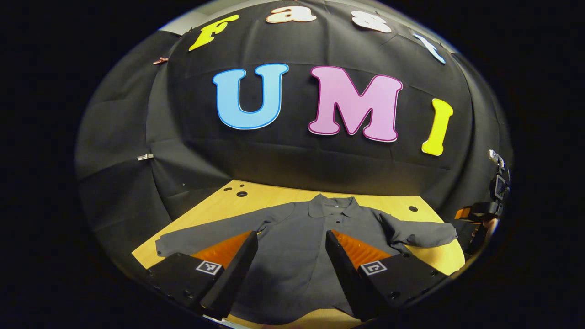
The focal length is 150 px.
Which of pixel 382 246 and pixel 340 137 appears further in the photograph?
pixel 340 137

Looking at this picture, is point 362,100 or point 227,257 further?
point 362,100

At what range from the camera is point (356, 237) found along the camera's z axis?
390 mm

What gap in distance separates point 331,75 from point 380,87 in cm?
18.4

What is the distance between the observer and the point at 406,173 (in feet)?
1.737

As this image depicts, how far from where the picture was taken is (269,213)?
50.9cm

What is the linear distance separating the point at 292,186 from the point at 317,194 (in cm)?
13.7

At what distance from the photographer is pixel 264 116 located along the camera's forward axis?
0.533 meters

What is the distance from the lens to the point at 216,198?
1.977ft

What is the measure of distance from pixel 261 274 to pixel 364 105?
666 mm

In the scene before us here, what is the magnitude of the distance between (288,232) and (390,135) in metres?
0.543

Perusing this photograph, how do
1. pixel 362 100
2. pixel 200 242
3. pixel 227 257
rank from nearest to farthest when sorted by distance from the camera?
pixel 227 257, pixel 200 242, pixel 362 100

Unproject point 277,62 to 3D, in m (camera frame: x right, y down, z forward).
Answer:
(-0.054, -0.454, 0.416)

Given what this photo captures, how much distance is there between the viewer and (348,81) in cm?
40.3

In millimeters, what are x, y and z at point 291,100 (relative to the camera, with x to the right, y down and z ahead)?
(0, -283, 488)

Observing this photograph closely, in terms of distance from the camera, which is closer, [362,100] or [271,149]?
[362,100]

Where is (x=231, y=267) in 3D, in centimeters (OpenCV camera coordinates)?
(-4.6, 8.4, 7.9)

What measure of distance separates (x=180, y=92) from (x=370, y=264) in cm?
99.2

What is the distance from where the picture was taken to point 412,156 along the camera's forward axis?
477 millimetres

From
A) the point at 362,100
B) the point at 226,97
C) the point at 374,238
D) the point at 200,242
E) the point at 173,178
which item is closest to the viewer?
the point at 200,242

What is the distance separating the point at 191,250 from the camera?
288 millimetres

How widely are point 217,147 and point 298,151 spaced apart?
1.336 feet

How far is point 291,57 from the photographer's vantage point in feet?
1.299
